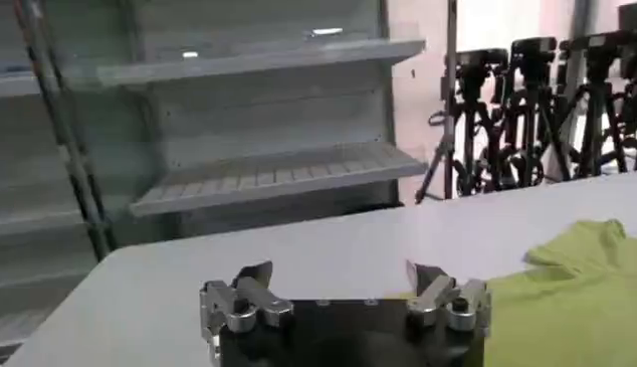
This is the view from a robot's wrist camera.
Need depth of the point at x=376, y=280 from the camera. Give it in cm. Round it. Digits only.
39
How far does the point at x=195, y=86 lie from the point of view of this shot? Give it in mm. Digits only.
1223
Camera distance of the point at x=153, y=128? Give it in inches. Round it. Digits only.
48
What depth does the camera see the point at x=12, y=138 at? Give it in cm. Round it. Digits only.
116
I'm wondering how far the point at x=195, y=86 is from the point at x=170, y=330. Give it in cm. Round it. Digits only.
106
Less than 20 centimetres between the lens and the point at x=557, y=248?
no
